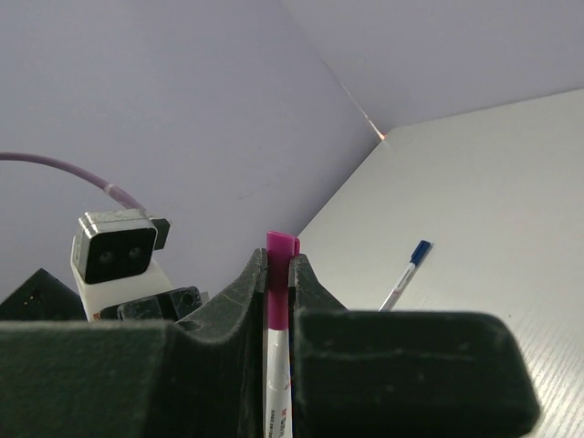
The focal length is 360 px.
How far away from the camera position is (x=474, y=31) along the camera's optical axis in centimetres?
58.1

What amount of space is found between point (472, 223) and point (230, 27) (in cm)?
63.6

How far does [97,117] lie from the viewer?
668 mm

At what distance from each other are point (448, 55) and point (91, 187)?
70.5cm

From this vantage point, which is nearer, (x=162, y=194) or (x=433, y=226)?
(x=433, y=226)

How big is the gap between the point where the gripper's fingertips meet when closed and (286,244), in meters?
0.010

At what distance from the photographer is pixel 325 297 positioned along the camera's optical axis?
0.096 meters

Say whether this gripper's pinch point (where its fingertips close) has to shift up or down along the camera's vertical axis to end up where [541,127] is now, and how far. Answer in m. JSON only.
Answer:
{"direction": "up", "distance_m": 0.150}

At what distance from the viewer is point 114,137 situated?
0.684 meters

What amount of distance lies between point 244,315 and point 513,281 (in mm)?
387

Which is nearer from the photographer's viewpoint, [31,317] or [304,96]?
[31,317]

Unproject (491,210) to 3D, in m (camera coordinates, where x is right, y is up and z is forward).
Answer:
(0.257, 0.008, 0.476)

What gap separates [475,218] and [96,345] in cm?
52.2

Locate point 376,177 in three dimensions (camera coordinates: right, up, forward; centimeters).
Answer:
(16.7, 8.4, 77.4)

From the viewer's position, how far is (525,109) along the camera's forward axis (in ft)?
1.937

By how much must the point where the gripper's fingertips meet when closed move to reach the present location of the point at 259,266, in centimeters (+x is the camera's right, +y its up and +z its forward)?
(-1.0, 0.0, -3.0)

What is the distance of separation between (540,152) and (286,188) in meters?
0.514

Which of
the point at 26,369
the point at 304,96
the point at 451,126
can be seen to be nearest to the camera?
the point at 26,369

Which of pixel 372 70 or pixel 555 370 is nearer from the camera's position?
pixel 555 370

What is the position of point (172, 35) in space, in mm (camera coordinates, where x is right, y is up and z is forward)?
(-255, 367, 720)

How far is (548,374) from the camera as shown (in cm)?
29.6

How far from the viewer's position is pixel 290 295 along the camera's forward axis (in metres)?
0.097

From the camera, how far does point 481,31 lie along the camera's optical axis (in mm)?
573

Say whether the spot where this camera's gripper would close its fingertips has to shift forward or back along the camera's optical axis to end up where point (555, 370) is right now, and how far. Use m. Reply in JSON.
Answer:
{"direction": "forward", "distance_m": 0.146}

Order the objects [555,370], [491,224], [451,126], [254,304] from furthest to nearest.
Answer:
[451,126] → [491,224] → [555,370] → [254,304]

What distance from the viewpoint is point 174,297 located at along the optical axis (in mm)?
231

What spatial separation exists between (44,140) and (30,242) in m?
0.184
